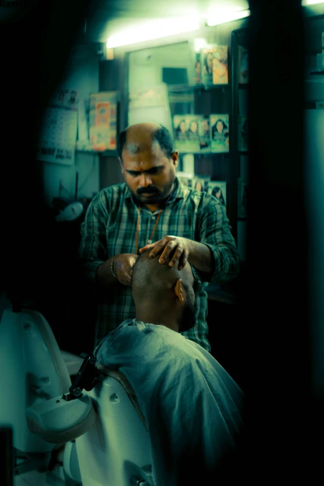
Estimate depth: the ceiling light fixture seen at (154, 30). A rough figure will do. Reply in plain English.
The ceiling light fixture seen at (154, 30) appears at a camera distance of 4.1 meters.
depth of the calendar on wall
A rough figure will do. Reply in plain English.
Looking through the camera, the calendar on wall is about 3.8 meters away.
